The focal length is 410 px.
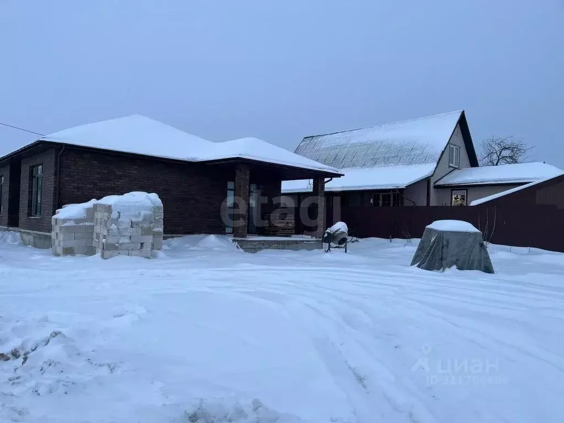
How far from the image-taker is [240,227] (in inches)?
504

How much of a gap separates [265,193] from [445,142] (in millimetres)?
10334

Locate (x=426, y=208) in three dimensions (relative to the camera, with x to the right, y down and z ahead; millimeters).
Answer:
(5825, -122, 16531)

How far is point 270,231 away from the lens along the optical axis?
15086 millimetres

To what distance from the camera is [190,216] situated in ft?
43.9

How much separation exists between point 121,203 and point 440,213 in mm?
11994

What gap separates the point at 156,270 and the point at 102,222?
2412 millimetres

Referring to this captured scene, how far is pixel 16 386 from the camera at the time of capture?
2951mm

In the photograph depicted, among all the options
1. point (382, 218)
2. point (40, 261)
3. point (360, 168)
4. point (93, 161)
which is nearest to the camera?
point (40, 261)

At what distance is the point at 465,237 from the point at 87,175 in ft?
32.0

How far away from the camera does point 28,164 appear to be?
13.1 meters

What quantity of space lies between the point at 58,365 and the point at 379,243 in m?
14.3

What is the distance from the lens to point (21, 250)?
11.3 meters

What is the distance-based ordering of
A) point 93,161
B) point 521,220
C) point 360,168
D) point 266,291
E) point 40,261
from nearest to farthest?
point 266,291 < point 40,261 < point 93,161 < point 521,220 < point 360,168

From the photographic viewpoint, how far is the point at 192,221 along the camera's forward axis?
13.4 metres

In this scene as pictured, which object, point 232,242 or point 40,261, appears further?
point 232,242

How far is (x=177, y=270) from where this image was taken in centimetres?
791

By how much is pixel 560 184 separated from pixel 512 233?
2.23 meters

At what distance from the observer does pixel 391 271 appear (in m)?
8.47

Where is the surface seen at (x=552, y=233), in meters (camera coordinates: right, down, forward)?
(8.91, 0.73, 13.50)

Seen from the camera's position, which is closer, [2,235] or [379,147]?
[2,235]

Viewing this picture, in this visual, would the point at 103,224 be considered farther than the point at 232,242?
No

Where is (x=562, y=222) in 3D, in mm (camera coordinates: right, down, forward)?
(9110, 367, 13320)
